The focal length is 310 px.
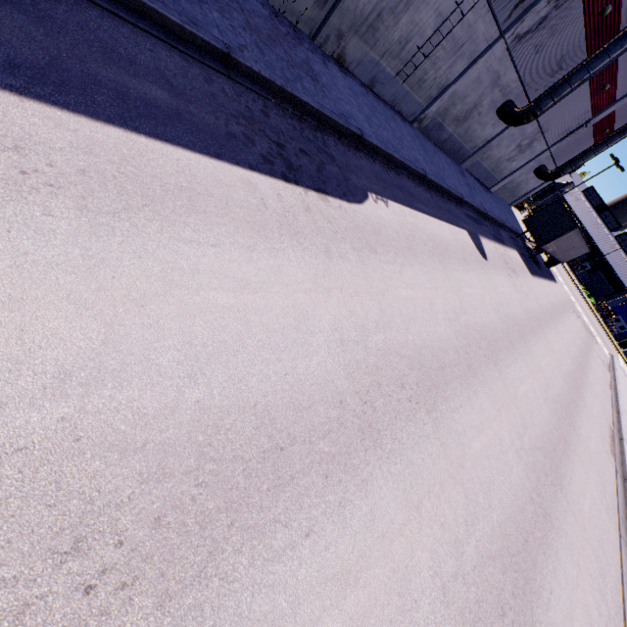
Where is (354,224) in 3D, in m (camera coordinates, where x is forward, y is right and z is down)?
(7.62, 0.99, -2.16)

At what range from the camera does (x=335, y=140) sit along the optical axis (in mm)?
9297

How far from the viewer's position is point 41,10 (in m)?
4.23

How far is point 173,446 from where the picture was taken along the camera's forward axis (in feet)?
9.75

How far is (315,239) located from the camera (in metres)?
6.21

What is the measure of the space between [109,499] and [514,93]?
25191 millimetres

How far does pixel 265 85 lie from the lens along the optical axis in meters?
7.59

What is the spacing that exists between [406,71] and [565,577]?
723 inches

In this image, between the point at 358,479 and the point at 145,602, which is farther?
the point at 358,479

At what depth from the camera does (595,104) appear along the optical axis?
22516 millimetres

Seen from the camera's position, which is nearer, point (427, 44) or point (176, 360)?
point (176, 360)

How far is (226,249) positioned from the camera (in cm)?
453

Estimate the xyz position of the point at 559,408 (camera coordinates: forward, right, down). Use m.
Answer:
(12.60, 9.90, 3.80)

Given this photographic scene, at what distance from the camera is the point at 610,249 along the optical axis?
6262 cm

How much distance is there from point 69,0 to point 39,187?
147 inches

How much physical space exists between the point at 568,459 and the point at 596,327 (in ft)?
147

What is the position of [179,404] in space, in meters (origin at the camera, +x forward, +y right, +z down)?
(3.17, -1.35, 0.92)

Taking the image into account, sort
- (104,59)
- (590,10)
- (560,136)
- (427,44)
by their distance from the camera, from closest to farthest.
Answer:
1. (104,59)
2. (427,44)
3. (590,10)
4. (560,136)

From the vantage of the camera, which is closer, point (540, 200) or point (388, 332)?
point (388, 332)

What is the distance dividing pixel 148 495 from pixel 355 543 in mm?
2529

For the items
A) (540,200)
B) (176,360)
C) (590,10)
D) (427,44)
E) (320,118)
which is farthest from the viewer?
(540,200)

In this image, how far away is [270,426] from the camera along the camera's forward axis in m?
3.74

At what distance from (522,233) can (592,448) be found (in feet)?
68.9
